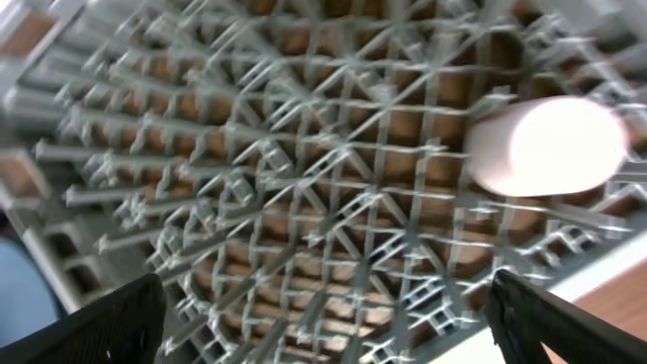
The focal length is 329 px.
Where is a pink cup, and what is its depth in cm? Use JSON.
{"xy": [546, 144], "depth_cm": 18.9}
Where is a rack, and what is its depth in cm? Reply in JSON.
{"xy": [254, 203], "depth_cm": 33.1}
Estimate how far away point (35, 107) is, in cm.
35.9
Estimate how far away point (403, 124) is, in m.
0.306
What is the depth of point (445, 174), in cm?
30.0
